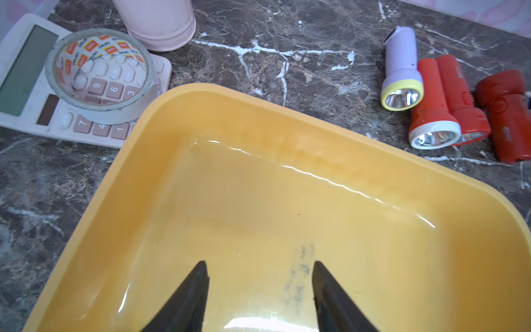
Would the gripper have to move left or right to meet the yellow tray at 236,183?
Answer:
Left!
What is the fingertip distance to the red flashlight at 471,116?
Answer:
That's about 31.9 cm.
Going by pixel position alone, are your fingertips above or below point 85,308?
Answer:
The fingertips appear above point 85,308 in the shot.
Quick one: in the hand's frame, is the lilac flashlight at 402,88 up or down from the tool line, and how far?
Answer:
About 6.3 cm up.
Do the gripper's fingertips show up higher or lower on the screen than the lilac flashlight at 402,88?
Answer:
The gripper's fingertips are lower in the picture.
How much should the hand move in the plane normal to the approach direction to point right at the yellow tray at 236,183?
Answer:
Move 2.7 cm left and 2.6 cm down.
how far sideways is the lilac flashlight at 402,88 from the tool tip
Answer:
Roughly 18.4 cm right.
